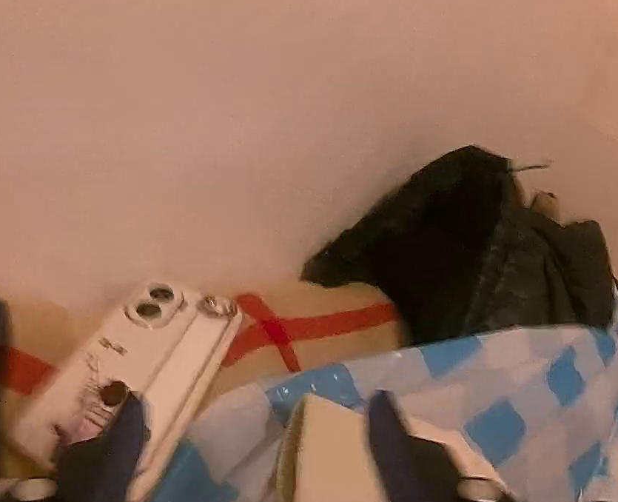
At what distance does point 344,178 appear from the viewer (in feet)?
1.212

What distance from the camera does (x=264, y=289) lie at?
1.186ft

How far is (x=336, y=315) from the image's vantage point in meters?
0.353

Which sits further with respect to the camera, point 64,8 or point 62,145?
point 62,145

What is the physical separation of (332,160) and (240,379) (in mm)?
181

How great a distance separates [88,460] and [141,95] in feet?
0.639

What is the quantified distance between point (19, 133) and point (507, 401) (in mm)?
354

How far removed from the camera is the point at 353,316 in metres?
0.355

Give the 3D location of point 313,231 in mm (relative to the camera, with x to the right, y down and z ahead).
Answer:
(4, -16, 381)

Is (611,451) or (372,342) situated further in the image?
(611,451)

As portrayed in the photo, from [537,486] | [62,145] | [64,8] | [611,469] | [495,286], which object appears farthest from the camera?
[611,469]

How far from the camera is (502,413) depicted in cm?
30.0

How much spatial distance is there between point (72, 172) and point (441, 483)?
8.58 inches

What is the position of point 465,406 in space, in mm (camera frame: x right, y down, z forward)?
(110, 104, 290)

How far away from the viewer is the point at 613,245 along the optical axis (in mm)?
864

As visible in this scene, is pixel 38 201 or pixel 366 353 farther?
pixel 366 353

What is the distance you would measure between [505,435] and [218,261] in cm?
24.6

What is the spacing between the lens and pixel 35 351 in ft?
0.652

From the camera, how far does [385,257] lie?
0.394 meters

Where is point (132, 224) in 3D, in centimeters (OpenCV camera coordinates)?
(-10.4, -1.7, 25.7)

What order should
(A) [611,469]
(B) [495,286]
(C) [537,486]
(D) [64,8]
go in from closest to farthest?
(D) [64,8] < (C) [537,486] < (B) [495,286] < (A) [611,469]

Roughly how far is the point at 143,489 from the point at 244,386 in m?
0.085

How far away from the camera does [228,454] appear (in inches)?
7.82
